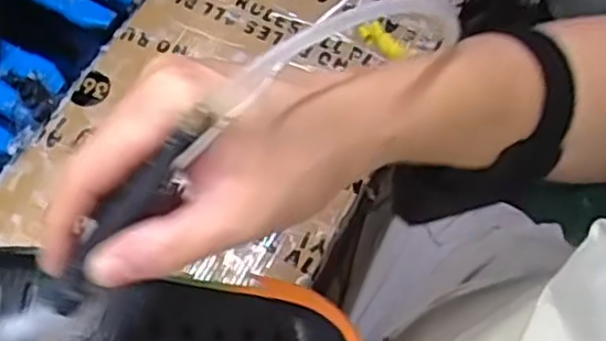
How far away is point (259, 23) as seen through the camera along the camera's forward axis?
59.7 cm

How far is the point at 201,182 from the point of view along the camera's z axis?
26.5 cm

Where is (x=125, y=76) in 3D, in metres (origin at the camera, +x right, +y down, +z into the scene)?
(-0.144, -0.076, 0.569)

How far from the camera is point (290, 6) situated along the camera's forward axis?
609 millimetres

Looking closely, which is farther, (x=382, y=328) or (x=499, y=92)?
(x=382, y=328)

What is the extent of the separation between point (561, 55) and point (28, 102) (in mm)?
430

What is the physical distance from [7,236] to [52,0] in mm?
247

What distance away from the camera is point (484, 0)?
31.92 inches

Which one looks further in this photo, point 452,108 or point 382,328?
point 382,328

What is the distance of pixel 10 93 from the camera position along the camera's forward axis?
589 mm

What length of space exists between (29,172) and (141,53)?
0.131m

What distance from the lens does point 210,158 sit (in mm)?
258

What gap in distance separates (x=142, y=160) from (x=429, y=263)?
39.7 centimetres

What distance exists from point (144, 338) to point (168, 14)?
1.022ft

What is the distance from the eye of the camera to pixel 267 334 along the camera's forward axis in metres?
0.397

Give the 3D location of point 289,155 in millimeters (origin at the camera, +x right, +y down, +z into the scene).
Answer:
(-5, -6, 269)

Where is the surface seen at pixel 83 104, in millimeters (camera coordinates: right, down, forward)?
(-174, -53, 557)

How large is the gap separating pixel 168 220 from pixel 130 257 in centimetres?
1.9

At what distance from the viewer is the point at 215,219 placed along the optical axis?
0.870ft

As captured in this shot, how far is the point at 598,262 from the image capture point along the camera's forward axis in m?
0.320
